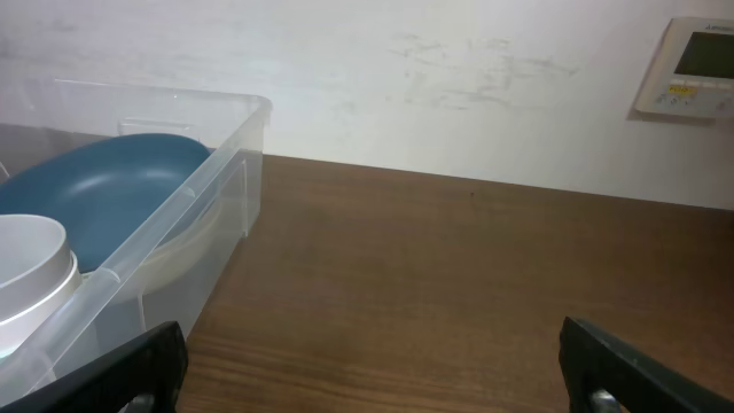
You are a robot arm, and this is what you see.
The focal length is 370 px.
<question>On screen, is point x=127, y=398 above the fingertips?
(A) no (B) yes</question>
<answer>(A)</answer>
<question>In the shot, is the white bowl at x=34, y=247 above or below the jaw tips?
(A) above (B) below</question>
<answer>(A)</answer>
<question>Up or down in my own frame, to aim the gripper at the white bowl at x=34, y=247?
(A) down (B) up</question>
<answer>(A)</answer>
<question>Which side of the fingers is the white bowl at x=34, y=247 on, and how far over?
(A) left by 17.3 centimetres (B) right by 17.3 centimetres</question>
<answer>(A)</answer>
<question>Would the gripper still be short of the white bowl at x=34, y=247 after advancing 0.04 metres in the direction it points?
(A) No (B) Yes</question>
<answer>(B)</answer>
